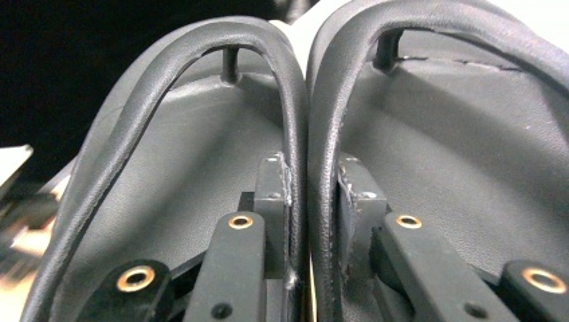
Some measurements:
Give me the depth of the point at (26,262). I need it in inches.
Approximately 10.3 inches.
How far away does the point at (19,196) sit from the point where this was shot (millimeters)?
Approximately 290 millimeters.
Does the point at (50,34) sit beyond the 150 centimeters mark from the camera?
No.
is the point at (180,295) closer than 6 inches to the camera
Yes.
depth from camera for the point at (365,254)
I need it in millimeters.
Approximately 80 millimeters.
